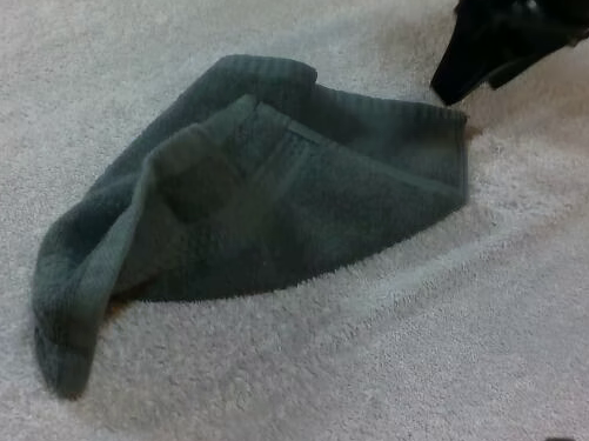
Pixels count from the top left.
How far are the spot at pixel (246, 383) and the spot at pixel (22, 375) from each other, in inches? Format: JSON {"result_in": 4.1}
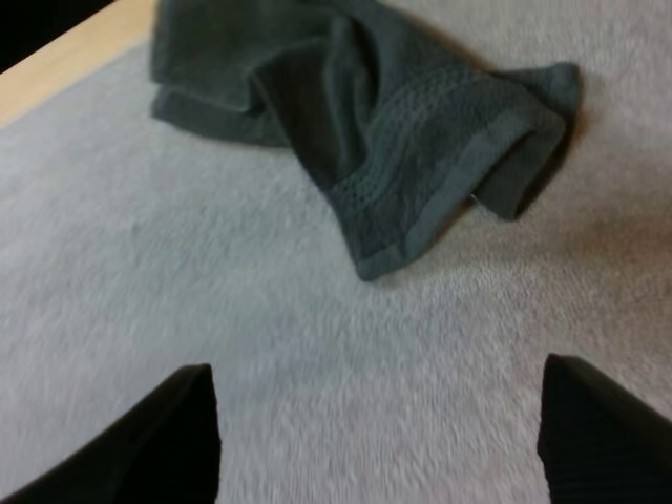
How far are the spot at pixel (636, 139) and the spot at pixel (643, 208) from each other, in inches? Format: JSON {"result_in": 1.3}
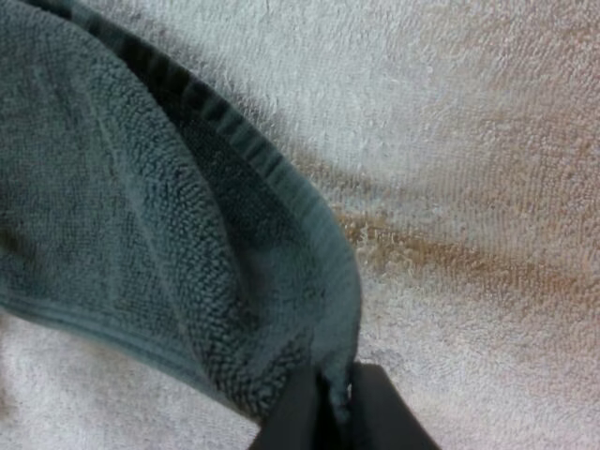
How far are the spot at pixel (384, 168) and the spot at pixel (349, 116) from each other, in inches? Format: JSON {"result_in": 1.1}
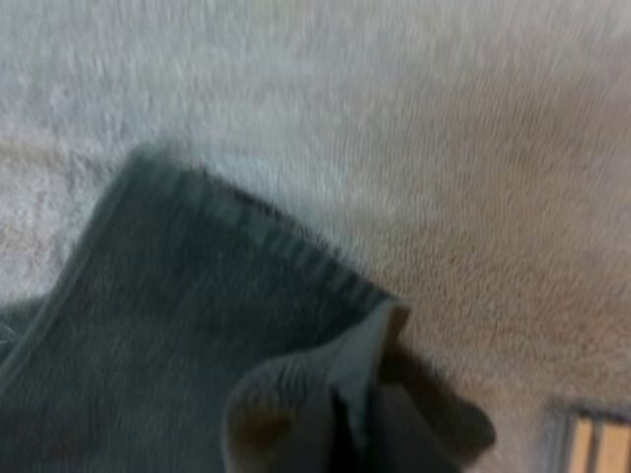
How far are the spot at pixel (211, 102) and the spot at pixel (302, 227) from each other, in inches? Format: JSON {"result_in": 2.9}
